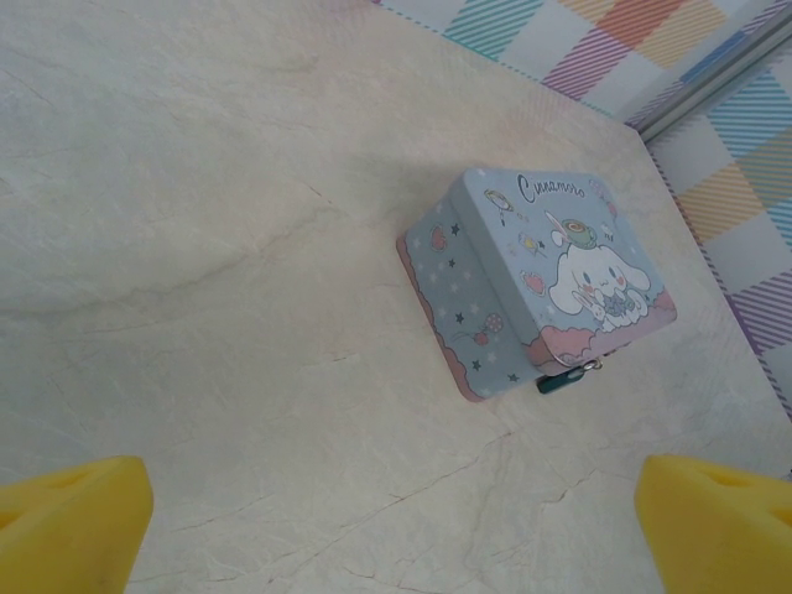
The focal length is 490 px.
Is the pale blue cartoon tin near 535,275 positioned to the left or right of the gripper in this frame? right
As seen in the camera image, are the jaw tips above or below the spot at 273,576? above
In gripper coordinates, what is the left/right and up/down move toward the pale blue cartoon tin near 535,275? right by 8.2cm, down by 3.6cm
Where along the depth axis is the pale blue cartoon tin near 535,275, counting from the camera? approximately 27.5cm
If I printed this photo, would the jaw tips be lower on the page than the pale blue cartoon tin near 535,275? yes
